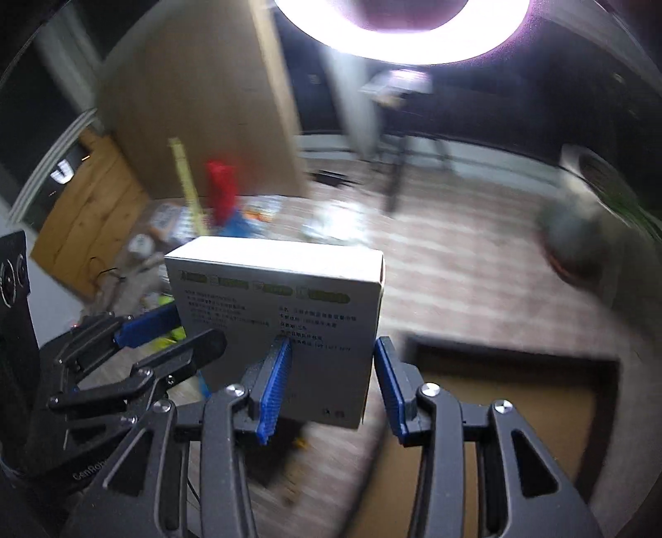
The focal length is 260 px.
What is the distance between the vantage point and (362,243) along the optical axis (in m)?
0.36

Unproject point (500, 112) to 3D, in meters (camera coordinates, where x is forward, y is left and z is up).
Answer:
(0.277, -0.269, 0.257)

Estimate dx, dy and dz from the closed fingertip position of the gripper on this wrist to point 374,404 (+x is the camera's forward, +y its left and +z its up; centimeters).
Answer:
(13.2, -4.8, -11.1)

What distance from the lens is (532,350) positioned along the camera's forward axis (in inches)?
7.86

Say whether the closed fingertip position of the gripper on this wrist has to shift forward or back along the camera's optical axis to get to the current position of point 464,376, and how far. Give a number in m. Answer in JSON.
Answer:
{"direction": "forward", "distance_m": 0.113}

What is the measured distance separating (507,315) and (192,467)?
474 millimetres

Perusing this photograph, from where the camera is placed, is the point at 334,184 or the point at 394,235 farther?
the point at 334,184

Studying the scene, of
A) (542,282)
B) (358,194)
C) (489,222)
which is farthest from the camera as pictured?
(358,194)

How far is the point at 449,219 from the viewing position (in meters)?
0.34

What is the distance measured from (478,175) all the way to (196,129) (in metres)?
0.50

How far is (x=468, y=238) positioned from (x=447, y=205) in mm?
67

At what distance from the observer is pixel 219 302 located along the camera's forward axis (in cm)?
11.6

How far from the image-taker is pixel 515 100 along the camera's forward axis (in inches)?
9.54

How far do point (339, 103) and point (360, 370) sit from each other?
417mm

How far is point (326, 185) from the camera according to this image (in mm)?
432

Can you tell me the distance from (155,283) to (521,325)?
61.7 cm

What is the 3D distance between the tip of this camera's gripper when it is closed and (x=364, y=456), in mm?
201

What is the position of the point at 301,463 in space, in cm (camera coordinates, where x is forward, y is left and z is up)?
(23.7, 3.5, -22.0)

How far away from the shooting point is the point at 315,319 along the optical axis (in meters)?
0.11

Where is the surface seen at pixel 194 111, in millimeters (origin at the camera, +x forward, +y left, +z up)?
(323, 232, 276)

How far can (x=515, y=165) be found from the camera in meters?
0.33

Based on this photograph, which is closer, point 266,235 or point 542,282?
point 542,282

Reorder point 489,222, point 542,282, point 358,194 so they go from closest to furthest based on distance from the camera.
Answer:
1. point 542,282
2. point 489,222
3. point 358,194

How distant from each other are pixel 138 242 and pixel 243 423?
1.827ft

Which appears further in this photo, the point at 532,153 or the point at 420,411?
the point at 532,153

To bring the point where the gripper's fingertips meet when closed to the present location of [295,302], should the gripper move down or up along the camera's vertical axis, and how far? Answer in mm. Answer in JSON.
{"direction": "up", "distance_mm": 25}

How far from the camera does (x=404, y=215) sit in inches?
14.36
